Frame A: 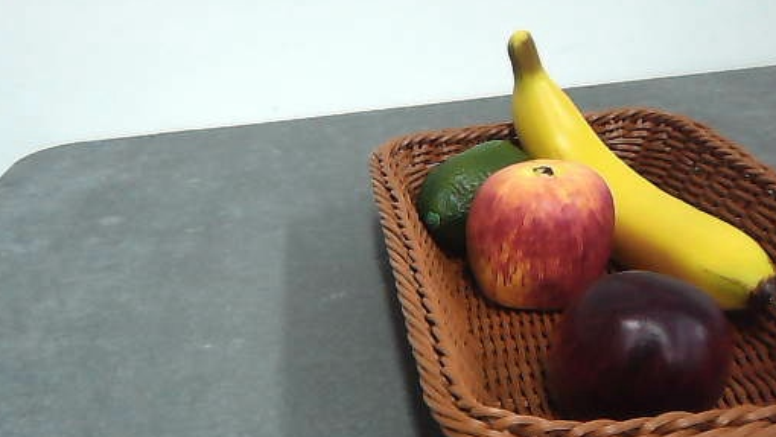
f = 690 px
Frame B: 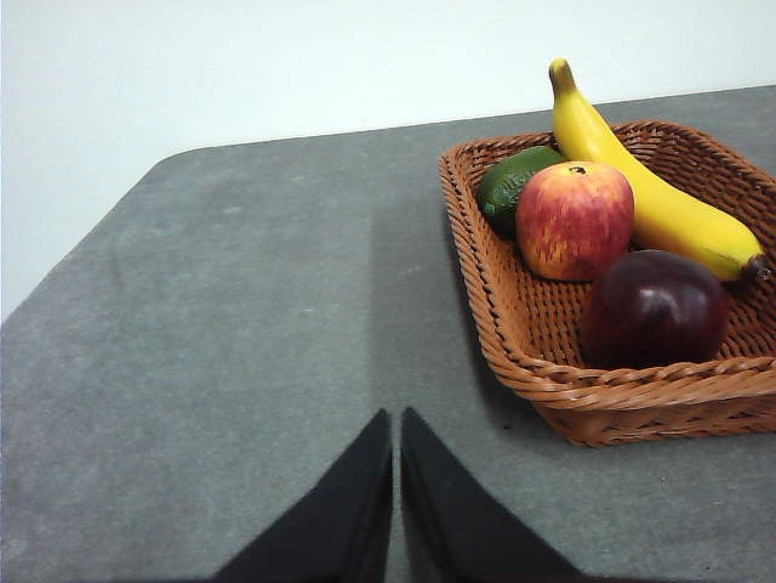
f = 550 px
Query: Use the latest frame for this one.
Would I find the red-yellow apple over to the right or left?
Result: right
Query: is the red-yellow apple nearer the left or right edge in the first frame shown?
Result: right
